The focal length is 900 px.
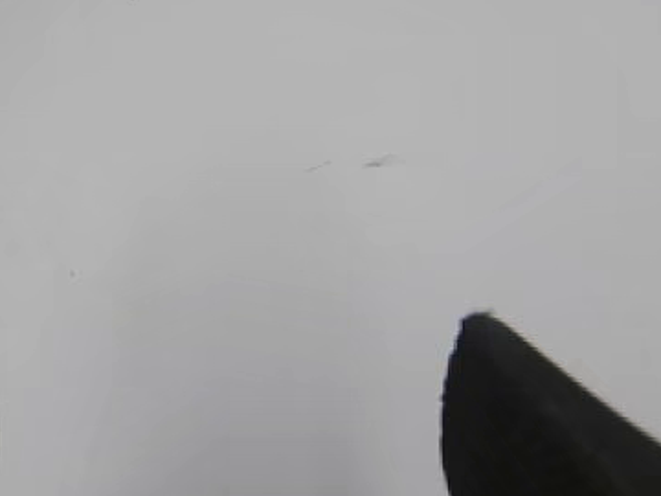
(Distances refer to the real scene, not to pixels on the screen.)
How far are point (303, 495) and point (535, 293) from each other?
12.7 cm

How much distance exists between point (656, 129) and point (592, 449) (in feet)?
1.211

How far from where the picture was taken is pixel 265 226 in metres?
0.371

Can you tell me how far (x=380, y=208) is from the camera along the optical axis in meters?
0.384

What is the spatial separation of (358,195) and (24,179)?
14.1 centimetres

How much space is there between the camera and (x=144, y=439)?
319mm

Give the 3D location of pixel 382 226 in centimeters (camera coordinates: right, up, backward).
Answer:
(2.2, 0.9, -37.9)

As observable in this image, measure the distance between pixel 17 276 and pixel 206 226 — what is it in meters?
0.078

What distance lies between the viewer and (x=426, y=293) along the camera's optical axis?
36.7 centimetres

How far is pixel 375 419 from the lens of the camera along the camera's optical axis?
336 mm

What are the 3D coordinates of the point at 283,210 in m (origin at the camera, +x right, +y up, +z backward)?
(-0.020, 0.016, -0.376)

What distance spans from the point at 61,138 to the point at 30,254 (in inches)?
2.31

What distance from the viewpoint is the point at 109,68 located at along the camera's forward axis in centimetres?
40.2

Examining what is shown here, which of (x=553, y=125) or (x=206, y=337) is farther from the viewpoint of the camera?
(x=553, y=125)

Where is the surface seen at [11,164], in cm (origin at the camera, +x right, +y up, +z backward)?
(-13.4, 3.5, -36.8)

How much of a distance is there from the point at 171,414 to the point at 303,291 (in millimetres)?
72

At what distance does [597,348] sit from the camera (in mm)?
366

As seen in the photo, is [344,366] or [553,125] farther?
[553,125]

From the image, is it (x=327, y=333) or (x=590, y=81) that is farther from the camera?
(x=590, y=81)

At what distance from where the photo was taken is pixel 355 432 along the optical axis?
1.091 feet

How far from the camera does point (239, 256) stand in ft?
1.187
